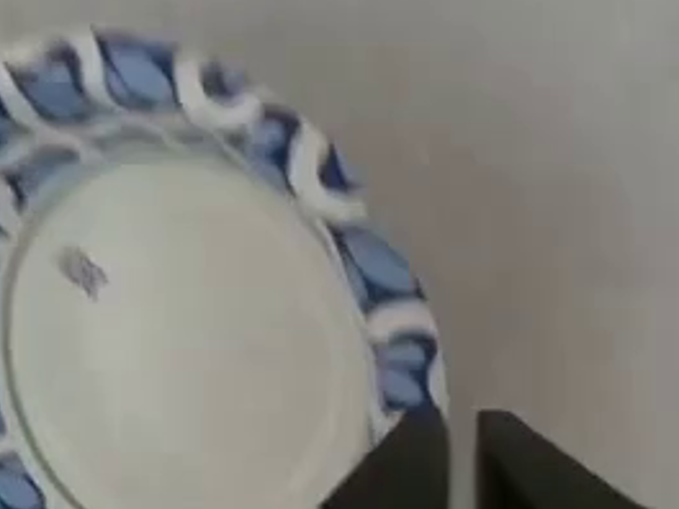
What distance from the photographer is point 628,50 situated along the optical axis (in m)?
0.195

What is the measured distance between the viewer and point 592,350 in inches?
7.95

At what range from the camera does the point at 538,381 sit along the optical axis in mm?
207

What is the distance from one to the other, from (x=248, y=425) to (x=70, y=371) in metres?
0.059

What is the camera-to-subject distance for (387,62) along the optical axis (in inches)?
8.46

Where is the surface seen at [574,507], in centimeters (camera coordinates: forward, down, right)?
(7.4, 2.3, 2.1)

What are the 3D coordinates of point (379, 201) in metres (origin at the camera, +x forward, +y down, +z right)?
(0.219, -0.013, 0.011)

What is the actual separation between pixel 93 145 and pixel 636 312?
0.139 metres

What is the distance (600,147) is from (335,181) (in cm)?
6.7

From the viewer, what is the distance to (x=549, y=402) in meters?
0.206

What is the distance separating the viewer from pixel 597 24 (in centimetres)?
19.7

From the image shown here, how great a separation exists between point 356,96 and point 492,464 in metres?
0.147

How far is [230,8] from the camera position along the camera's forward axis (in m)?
0.229

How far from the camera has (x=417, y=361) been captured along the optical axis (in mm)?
175

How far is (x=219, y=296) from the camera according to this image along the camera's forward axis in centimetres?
22.3

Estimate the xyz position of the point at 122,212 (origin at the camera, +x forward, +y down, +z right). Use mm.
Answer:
(223, -11, -57)

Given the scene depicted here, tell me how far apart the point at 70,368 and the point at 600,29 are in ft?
0.556
